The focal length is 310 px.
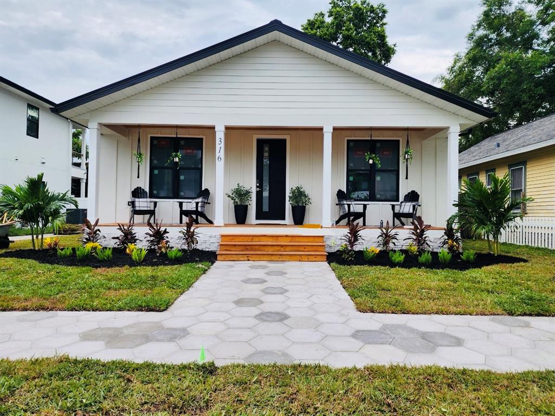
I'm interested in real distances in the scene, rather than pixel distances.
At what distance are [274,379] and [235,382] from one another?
0.23 metres

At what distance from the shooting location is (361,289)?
152 inches

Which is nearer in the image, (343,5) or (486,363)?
(486,363)

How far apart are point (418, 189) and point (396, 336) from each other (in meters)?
6.21

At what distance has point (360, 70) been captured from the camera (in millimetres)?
6684

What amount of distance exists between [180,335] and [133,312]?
2.71 ft

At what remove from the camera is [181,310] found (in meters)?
3.14

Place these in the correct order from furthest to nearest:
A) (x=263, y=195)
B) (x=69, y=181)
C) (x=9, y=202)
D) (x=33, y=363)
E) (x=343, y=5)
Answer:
(x=343, y=5) → (x=69, y=181) → (x=263, y=195) → (x=9, y=202) → (x=33, y=363)

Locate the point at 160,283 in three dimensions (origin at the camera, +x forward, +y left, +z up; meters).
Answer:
(4.03, 1.50, -0.96)

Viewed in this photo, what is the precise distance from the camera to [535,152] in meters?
9.48

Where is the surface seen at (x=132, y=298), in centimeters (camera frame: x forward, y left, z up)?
(337, 155, -97)

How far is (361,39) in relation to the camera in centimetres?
1823

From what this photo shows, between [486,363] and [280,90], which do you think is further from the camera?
[280,90]

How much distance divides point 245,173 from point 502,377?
22.3 feet

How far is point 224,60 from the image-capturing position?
22.6 ft

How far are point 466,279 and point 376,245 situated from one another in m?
2.30

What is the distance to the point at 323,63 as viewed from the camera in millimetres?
6875

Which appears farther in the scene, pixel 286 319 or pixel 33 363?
pixel 286 319

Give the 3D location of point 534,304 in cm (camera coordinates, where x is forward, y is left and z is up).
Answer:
(331, -270, -102)

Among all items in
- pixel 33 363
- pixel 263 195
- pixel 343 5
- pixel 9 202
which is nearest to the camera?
pixel 33 363

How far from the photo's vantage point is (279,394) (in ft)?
5.64

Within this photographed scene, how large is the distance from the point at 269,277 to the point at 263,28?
507 centimetres

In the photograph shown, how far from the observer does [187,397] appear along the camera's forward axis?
5.48 feet
